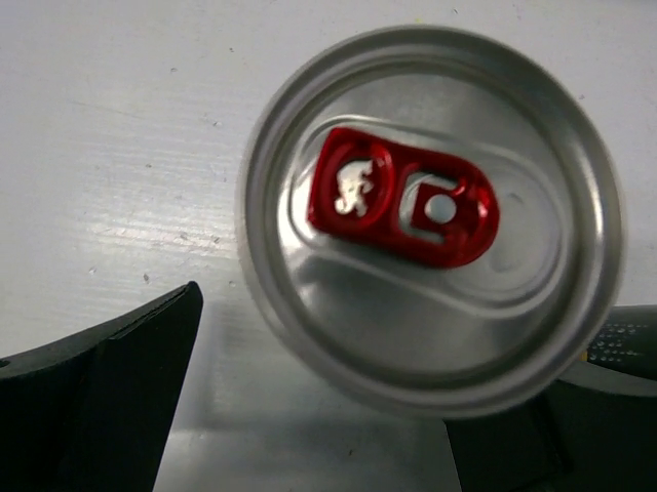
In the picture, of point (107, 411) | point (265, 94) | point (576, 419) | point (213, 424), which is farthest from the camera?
point (265, 94)

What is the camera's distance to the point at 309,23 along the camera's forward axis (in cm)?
20.0

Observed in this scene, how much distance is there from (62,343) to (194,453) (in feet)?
0.319

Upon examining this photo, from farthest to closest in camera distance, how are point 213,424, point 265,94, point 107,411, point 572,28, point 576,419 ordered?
point 572,28 > point 265,94 > point 213,424 > point 107,411 > point 576,419

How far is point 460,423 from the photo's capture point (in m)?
0.111

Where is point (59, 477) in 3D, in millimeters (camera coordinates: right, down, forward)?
(-50, 43, 75)

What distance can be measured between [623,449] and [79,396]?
9.2 cm

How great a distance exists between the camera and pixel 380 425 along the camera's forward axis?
174 millimetres

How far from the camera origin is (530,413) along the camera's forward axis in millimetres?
74

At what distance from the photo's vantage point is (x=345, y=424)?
0.173m

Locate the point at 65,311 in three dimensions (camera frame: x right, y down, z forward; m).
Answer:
(-0.109, 0.026, 0.166)

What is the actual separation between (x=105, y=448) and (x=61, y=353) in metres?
0.023

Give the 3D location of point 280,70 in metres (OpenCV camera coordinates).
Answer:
(-0.022, -0.087, 0.194)

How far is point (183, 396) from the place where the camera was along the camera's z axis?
0.546 ft

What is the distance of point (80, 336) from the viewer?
0.094 meters

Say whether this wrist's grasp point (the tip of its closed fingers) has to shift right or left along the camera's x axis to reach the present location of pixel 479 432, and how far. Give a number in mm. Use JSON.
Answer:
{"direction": "right", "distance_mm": 43}

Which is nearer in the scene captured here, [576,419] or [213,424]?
[576,419]

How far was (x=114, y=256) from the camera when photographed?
0.172 metres

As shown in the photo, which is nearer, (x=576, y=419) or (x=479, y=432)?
(x=576, y=419)

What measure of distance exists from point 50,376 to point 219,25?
7.12 inches

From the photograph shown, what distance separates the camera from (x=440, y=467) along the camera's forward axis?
0.174 m

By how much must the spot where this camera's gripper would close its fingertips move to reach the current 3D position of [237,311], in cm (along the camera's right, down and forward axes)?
(-3.3, 0.9, 2.5)

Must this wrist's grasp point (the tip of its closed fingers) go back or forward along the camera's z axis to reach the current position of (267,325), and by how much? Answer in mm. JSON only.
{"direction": "forward", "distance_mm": 26}

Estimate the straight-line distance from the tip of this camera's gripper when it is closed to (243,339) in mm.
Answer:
44

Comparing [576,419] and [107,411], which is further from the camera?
[107,411]

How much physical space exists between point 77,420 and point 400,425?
0.135m

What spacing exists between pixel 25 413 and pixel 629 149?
0.268 metres
